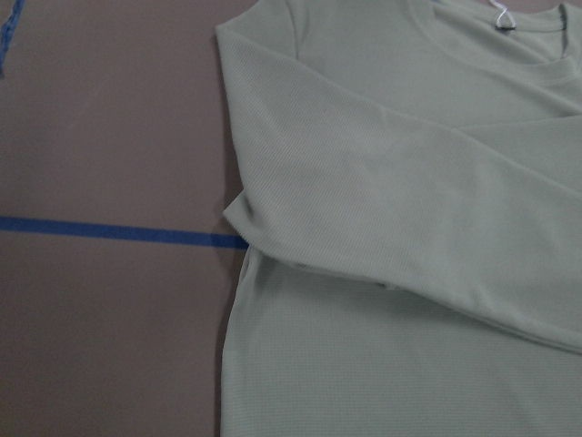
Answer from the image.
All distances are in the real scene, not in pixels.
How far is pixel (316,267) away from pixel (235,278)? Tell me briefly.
5.6 centimetres or so.
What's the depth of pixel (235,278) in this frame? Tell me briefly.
That's 29.2 centimetres.
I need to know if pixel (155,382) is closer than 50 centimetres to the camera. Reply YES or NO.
YES
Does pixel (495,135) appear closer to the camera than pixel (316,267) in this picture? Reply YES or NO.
NO
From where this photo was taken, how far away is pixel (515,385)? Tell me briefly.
Roughly 29.5 centimetres from the viewpoint.
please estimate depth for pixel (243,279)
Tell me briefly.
Roughly 29.0 centimetres.
